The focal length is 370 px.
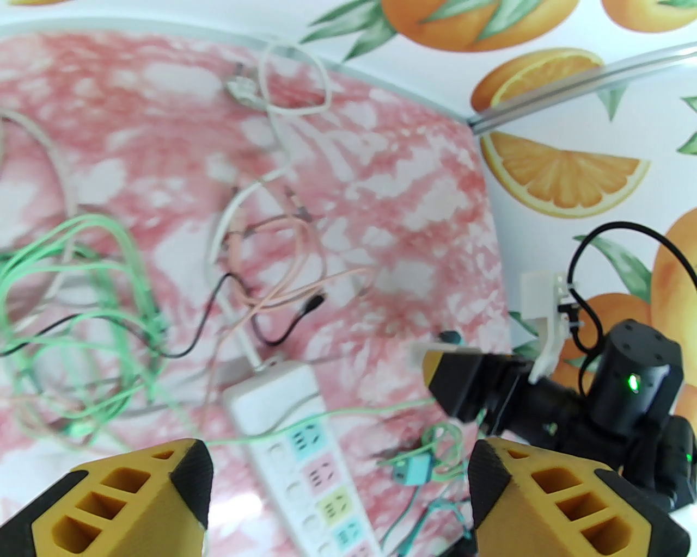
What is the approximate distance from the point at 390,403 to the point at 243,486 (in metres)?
0.19

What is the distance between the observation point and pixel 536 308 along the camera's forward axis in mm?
267

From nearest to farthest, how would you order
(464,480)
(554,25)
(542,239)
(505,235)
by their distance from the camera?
1. (554,25)
2. (464,480)
3. (542,239)
4. (505,235)

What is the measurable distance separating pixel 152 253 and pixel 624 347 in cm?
34.6

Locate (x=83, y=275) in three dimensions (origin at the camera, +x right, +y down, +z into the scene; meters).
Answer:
(-0.189, -0.004, 0.223)

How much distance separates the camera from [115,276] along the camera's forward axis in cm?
24.0

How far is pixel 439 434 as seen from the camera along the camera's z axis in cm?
44.0

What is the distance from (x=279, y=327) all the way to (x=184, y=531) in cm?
25.7

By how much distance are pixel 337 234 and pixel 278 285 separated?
0.09 m

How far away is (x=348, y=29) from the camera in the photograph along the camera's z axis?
0.38 meters

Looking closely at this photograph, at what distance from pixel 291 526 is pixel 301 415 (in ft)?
0.35

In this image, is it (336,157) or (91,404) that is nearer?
(91,404)

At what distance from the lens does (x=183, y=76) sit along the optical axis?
11.40 inches

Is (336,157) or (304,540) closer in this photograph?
(304,540)

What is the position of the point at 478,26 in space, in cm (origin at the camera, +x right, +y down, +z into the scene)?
(18.8, -33.8, 37.1)

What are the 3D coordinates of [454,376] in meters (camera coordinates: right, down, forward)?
(0.095, 0.078, 0.283)

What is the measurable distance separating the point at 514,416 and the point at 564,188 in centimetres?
49.3

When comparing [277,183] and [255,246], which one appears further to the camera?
[277,183]

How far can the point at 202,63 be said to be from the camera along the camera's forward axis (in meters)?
0.30

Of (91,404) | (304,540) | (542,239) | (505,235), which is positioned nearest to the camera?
(91,404)

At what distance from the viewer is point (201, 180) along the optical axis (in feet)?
0.96

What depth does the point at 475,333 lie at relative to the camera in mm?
524

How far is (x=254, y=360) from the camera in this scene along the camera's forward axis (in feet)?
0.94
